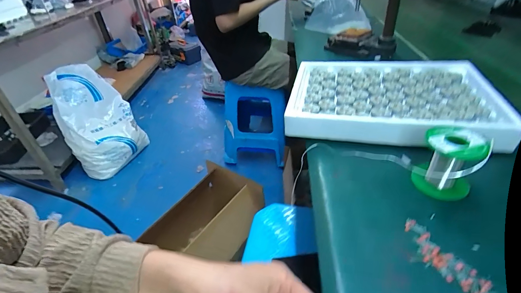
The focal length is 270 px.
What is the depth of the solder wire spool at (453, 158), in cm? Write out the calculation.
Endpoints: (464, 128), (437, 198)
Real size ≈ 10.0 cm
Apparent size = √((464 - 437)² + (198 - 128)²) = 75 px
Depth = focal length · real size / apparent size = 270 · 10.0 / 75 = 36.0 cm
